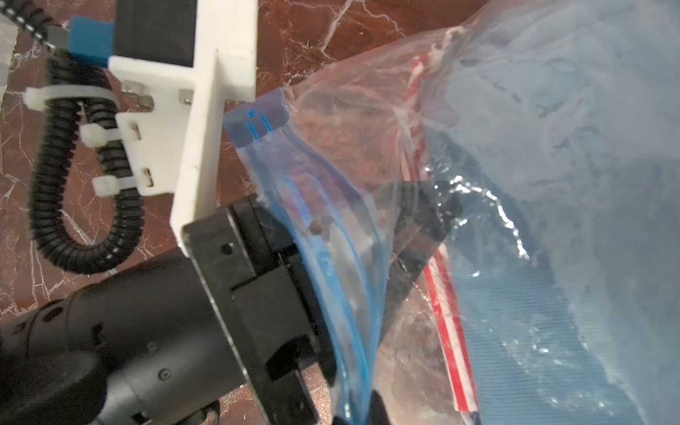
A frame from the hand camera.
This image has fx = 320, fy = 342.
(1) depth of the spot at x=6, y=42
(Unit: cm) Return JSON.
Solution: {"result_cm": 48.0}
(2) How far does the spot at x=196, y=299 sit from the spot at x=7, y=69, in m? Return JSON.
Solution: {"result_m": 0.601}
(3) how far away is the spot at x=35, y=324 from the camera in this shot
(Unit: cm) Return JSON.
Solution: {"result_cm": 10.8}
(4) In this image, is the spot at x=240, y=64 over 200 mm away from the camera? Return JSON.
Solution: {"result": false}
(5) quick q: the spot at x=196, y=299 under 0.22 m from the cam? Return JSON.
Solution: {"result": true}
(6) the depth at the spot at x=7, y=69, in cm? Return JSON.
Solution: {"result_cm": 48.6}
